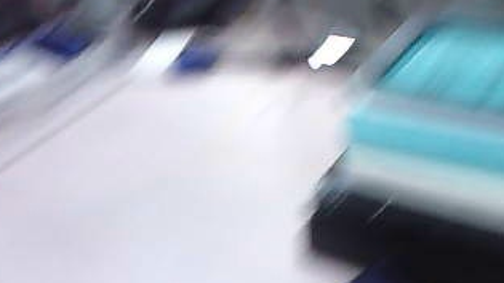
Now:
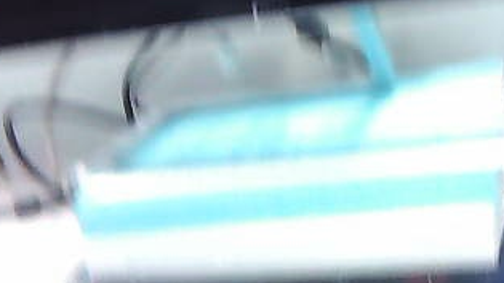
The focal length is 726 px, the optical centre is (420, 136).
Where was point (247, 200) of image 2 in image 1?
[496, 154]
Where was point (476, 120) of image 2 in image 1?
out of view
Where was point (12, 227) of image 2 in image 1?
[265, 78]
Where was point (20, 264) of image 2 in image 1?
[273, 121]
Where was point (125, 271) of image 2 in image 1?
[376, 180]
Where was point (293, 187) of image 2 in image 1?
out of view
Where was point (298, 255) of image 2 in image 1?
out of view
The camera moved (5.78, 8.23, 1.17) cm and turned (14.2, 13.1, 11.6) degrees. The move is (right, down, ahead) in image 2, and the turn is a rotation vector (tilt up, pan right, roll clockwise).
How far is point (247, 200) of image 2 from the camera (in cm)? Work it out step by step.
In image 1: (496, 154)
Lens distortion: small
Without the rotation = (496, 154) rotated by (-14.2, -13.1, -11.6) degrees = (350, 339)
Shift in y = 339 - 200 = 139 px
Pixels from centre = 339 - 136 = 203 px
Depth = (focal length · move down - pixels from centre · move ahead) / shift = (726 · 8.23 - 203 · 1.17) / 139 = (5974.98 - 237.51) / 139 = 5737.47 / 139 = 41.3 cm
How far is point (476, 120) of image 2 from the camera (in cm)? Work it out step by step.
In image 1: out of view, so can't triangulate
Depth ≈ 45.2 cm
